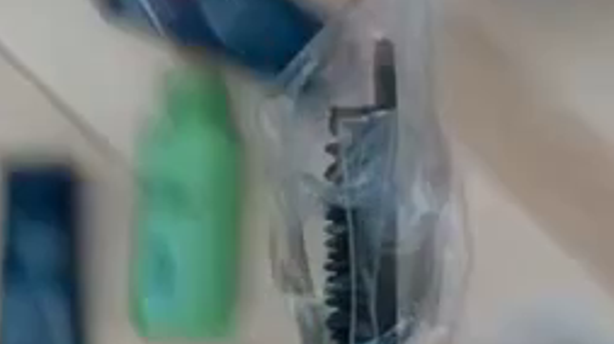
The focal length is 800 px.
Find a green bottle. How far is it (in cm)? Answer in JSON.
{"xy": [188, 148], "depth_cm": 28.2}
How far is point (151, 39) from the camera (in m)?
0.30
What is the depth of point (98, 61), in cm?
31.0
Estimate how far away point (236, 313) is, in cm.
31.1
